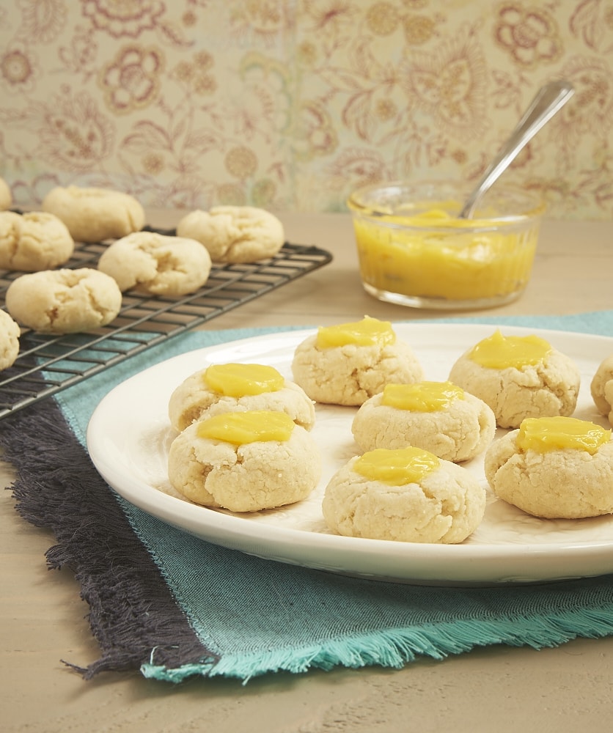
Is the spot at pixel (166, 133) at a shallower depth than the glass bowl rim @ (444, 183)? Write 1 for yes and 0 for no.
0
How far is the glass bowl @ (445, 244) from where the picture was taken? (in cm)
73.3 centimetres
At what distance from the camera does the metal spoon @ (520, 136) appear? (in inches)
30.4 inches
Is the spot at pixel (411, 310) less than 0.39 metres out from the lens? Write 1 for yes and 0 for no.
0
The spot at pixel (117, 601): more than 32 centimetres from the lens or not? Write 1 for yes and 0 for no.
1
